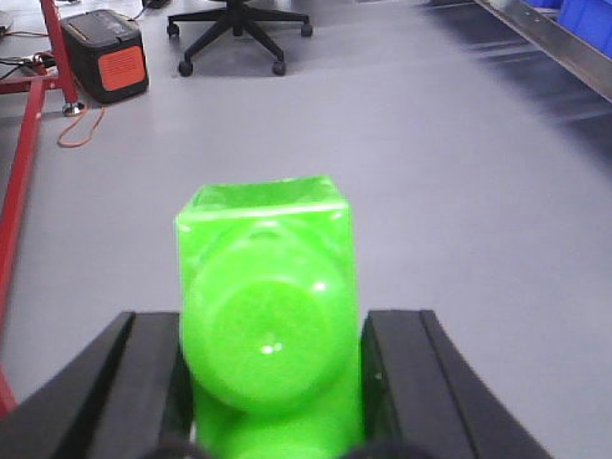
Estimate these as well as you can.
Euclidean point (486,151)–the green block at (266,280) = 2.09m
distance camera to the green block at (266,280) = 0.09m
Euclidean point (60,229)–point (161,55) = 1.10m
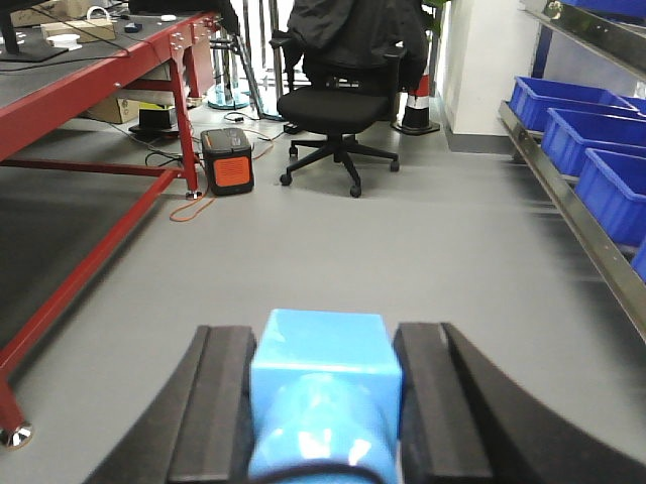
Euclidean the light blue block at (323,374)–point (45,203) = 2.67m
distance camera to the light blue block at (323,374) = 0.09m
Euclidean point (611,112)–point (501,20) = 0.72m
